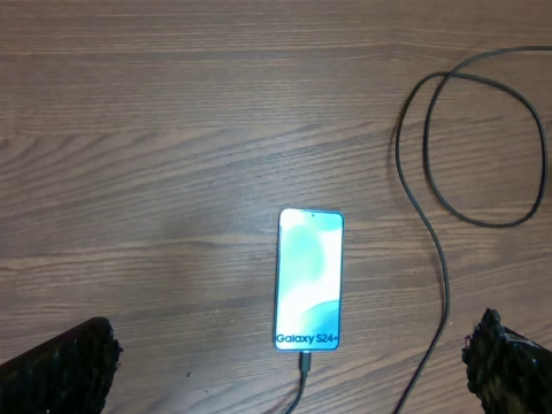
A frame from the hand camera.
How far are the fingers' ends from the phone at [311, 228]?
337 mm
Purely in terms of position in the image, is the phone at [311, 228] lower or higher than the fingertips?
higher
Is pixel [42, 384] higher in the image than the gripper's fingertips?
no
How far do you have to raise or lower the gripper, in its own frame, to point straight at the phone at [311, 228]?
140 mm down
